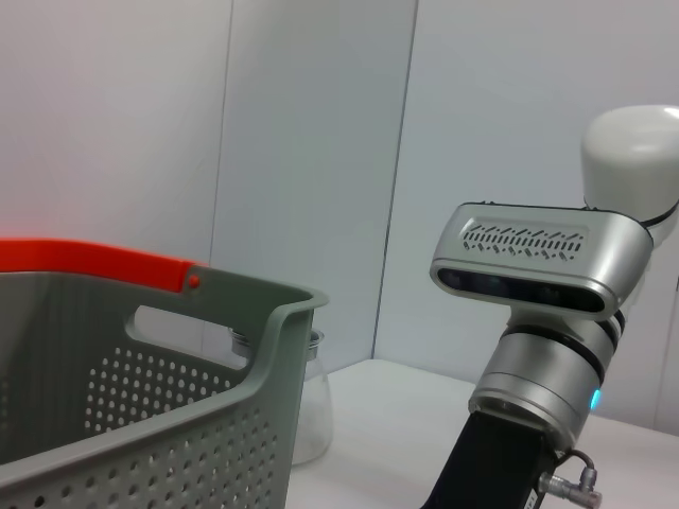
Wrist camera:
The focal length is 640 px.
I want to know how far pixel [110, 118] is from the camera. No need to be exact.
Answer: 52 cm.
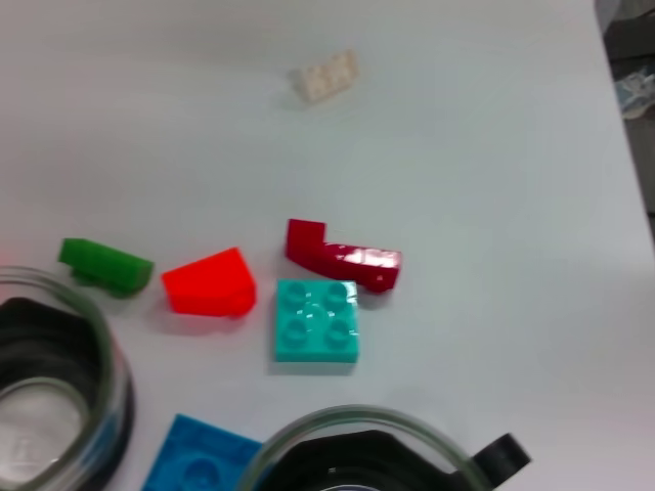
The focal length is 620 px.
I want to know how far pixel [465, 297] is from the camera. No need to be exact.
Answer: 26 cm.
